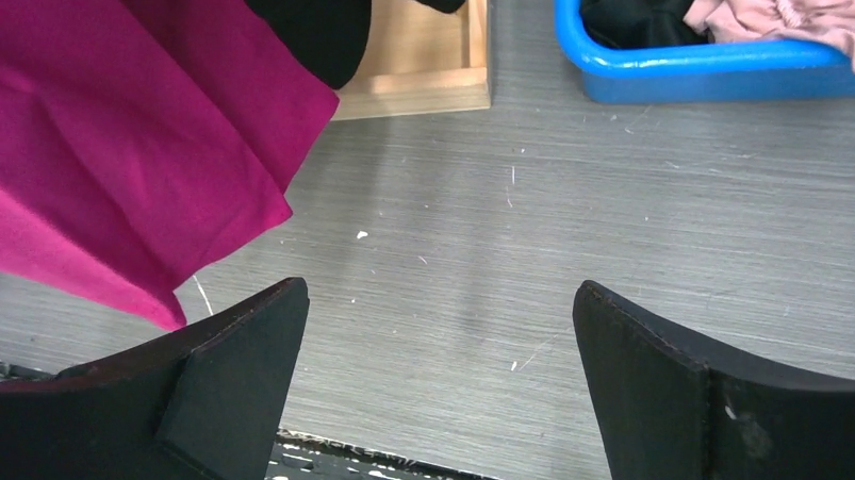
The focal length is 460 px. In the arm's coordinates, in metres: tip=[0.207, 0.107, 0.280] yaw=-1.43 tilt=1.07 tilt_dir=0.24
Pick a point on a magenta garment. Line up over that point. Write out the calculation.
Magenta garment: pixel (138, 133)
Spot straight below the gripper: (497, 310)
Gap right in the picture ≈ -0.142 m
Gap up in the picture ≈ 0.075 m
Picture right, in the arm's axes = (cos(yaw), sin(yaw)) = (cos(-1.43), sin(-1.43)) = (0.140, -0.990)
Picture up, in the arm's axes = (-sin(yaw), cos(yaw)) = (0.990, 0.140)
Move = gap right × picture right + gap up × picture up = -0.142 × (0.140, -0.990) + 0.075 × (0.990, 0.140) = (0.054, 0.151) m
Goal = tip + move = (0.207, 0.107) + (0.054, 0.151) = (0.261, 0.258) m
Length of the move = √(0.054² + 0.151²) = 0.160 m
Lined up before moving (within 0.02 m)? 0.160 ≥ 0.02, so no
